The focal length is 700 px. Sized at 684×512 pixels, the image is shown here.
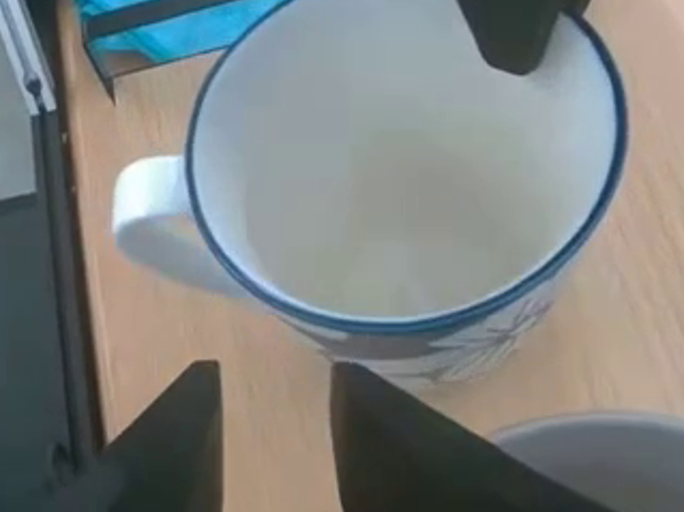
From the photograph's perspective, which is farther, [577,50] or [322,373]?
[322,373]

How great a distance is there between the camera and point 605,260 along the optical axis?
25.3cm

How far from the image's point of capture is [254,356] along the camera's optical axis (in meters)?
0.385

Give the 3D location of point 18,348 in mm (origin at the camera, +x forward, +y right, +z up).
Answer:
(1200, -595, -169)

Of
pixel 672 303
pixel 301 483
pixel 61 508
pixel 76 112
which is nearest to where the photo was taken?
pixel 61 508

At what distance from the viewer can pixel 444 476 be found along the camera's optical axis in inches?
2.75

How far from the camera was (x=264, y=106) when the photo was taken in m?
0.158

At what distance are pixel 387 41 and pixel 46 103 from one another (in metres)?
0.368

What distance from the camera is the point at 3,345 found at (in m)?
1.203

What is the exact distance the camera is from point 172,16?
0.443 metres

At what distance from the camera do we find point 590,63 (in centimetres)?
15.5

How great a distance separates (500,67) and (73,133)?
36.7cm

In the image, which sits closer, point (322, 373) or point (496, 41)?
point (496, 41)

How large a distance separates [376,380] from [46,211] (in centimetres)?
38.9

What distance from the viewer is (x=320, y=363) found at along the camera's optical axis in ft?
1.249

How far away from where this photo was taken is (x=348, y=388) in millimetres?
96

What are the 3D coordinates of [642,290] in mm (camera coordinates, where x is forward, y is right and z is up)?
(249, 96, -12)

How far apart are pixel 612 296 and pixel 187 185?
0.161m

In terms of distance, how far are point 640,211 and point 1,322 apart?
121.9cm

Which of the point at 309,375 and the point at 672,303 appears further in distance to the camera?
the point at 309,375

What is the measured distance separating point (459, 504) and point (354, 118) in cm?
12.3

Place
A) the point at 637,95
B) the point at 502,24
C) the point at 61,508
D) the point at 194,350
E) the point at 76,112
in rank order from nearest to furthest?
the point at 61,508 < the point at 502,24 < the point at 637,95 < the point at 194,350 < the point at 76,112

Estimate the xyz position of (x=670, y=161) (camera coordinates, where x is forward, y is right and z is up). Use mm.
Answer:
(267, 111, 32)
